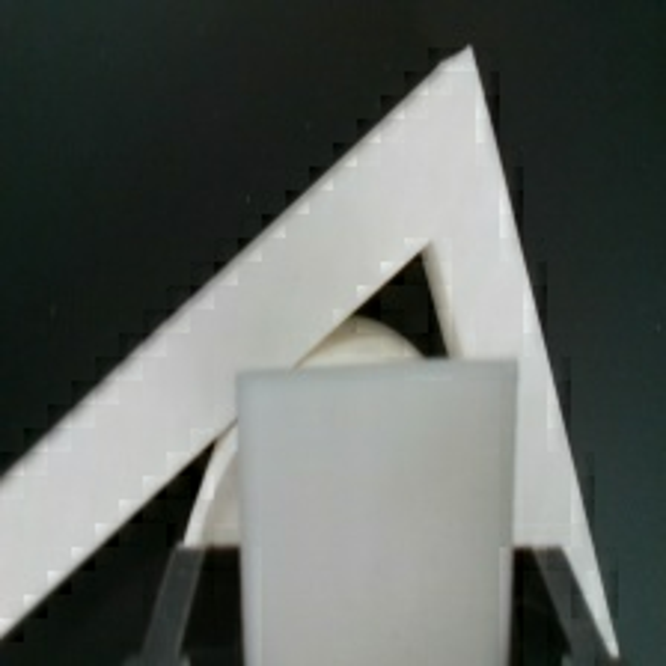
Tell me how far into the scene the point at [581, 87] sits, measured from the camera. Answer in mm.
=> Around 149 millimetres.
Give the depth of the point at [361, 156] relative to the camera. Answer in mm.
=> Around 121 millimetres.
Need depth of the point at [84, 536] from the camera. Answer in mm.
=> I'd say 131 millimetres.
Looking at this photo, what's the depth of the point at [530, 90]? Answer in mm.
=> 148 millimetres.
